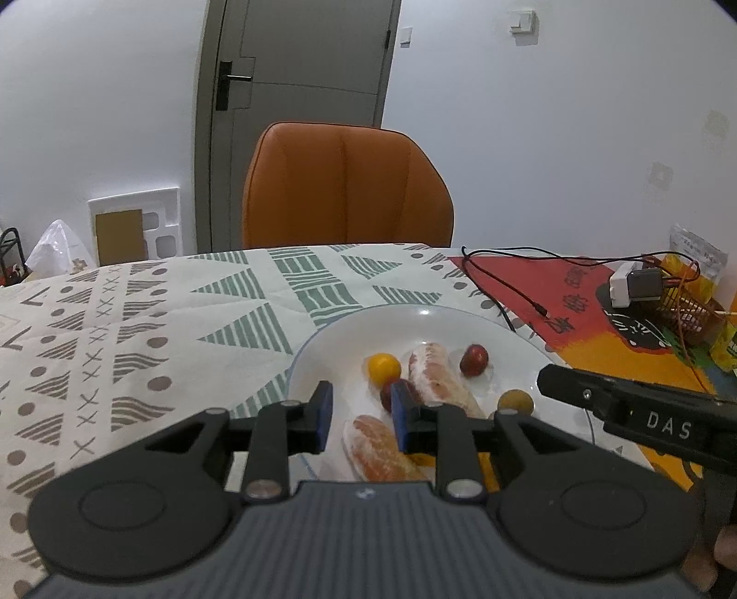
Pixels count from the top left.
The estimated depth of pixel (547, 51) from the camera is 65.5 centimetres.
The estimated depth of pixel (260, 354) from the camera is 25.8 centimetres.
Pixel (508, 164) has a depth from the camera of 91.5 centimetres.
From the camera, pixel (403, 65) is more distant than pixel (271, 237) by 71.7 centimetres.
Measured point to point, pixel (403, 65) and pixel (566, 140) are 95.4 centimetres apart.
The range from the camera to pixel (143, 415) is 18.5 centimetres.
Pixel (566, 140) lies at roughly 70.6 centimetres from the camera.
